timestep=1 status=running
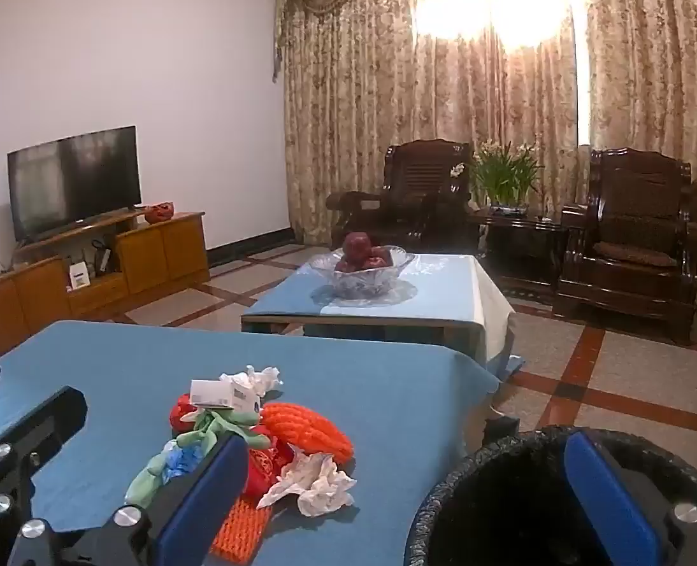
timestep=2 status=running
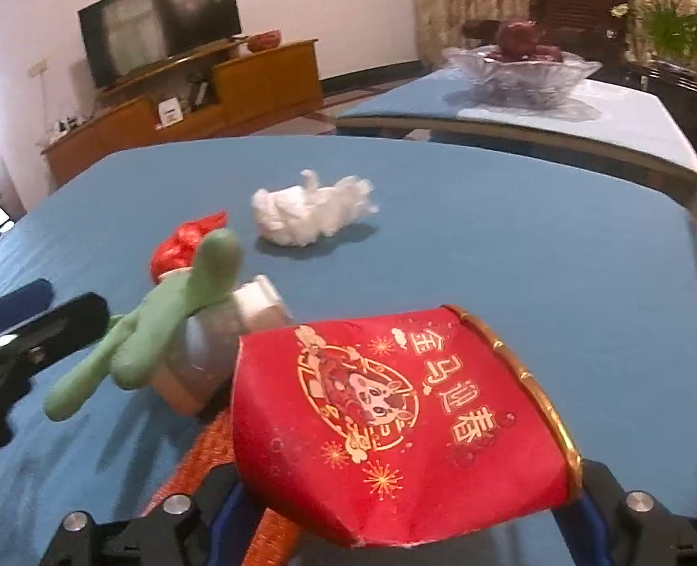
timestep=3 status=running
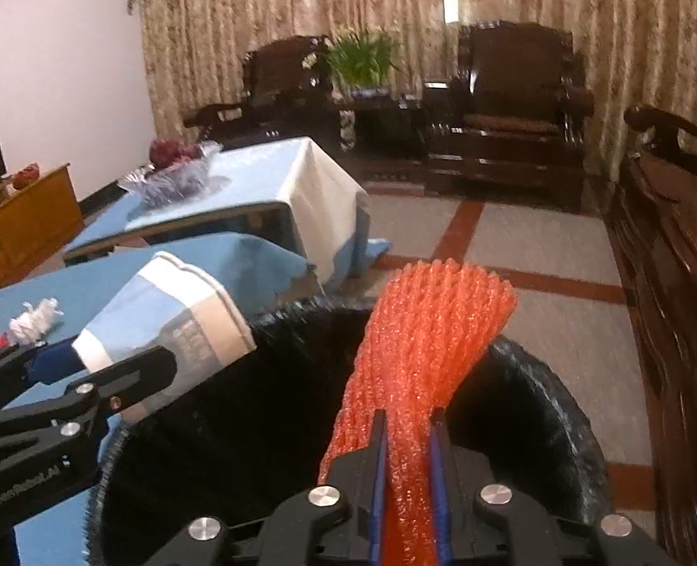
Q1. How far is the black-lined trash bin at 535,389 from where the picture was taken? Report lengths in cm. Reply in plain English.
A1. The depth of the black-lined trash bin at 535,389 is 23 centimetres.

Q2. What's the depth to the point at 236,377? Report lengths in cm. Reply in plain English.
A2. The depth of the point at 236,377 is 32 centimetres.

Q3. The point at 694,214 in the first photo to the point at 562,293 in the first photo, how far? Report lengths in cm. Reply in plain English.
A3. Measured in 3D, the distance from the point at 694,214 in the first photo to the point at 562,293 in the first photo is 115 centimetres.

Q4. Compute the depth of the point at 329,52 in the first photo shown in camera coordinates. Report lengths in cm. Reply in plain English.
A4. Along the camera's viewing axis, the point at 329,52 in the first photo shown is 351 centimetres out.

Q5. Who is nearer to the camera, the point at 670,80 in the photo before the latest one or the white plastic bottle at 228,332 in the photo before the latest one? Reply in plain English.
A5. In the comparison between the point at 670,80 in the photo before the latest one and the white plastic bottle at 228,332 in the photo before the latest one, the closer to the camera is the white plastic bottle at 228,332 in the photo before the latest one.

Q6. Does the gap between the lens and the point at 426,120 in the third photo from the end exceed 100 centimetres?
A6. yes

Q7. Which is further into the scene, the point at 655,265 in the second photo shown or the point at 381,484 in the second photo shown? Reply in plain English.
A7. Ranking the point at 655,265 in the second photo shown and the point at 381,484 in the second photo shown by depth, the farther comes out as the point at 655,265 in the second photo shown.

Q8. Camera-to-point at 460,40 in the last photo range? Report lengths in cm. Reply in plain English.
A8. Along the camera's viewing axis, the point at 460,40 in the last photo is 207 centimetres out.

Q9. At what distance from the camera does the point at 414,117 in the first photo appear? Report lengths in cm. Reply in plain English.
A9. The depth of the point at 414,117 in the first photo is 306 centimetres.

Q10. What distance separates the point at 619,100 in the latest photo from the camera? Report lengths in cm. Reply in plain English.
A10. The distance from the camera to the point at 619,100 in the latest photo is 185 centimetres.

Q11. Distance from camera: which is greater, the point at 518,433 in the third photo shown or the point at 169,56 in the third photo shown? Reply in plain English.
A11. Seen from the camera, of the point at 518,433 in the third photo shown and the point at 169,56 in the third photo shown the further one is the point at 169,56 in the third photo shown.

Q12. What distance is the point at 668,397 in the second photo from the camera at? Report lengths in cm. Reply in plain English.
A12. Relative to the camera, the point at 668,397 in the second photo sits at a depth of 14 centimetres.

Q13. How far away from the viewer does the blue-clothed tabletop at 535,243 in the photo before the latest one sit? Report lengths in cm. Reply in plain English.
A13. The distance between the lens and the blue-clothed tabletop at 535,243 in the photo before the latest one is 26 centimetres.

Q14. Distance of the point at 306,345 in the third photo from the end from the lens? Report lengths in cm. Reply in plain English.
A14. In camera coordinates, the point at 306,345 in the third photo from the end has a depth of 75 centimetres.

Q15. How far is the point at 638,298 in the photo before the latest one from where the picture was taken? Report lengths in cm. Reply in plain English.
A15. From the lens, the point at 638,298 in the photo before the latest one is about 20 centimetres away.

